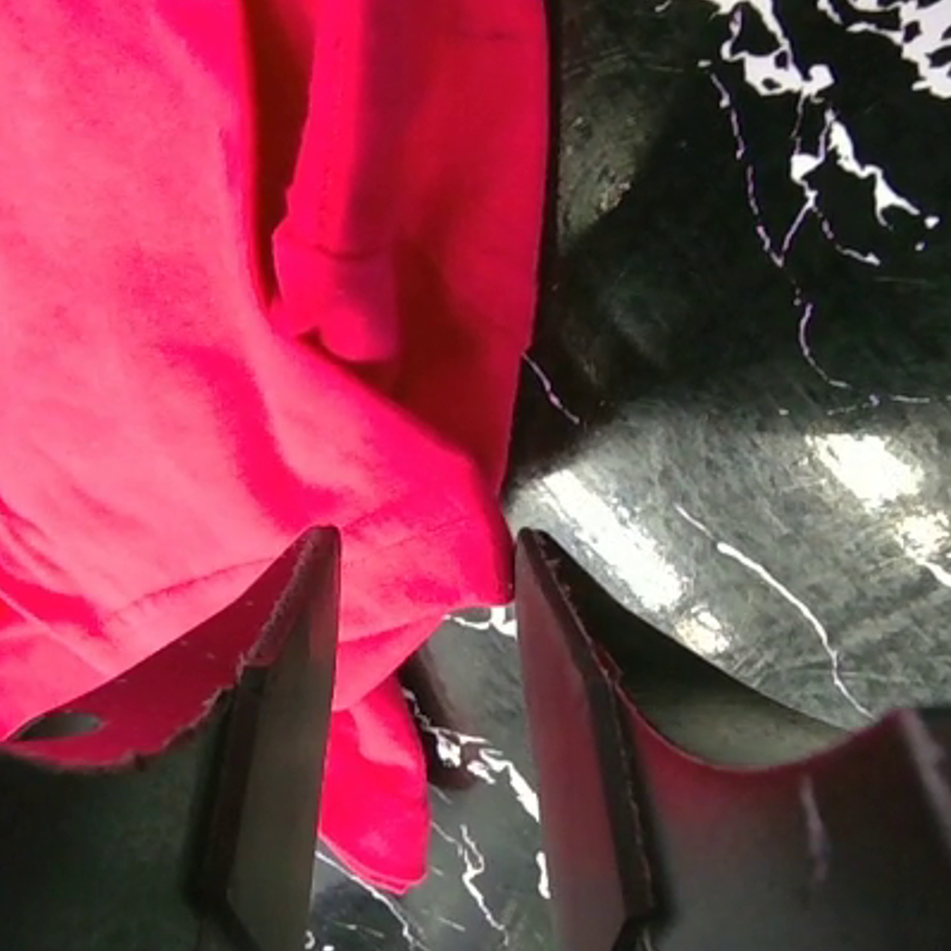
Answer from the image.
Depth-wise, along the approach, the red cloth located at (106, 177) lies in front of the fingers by 68 mm.
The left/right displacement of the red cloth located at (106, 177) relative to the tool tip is 60 mm left.
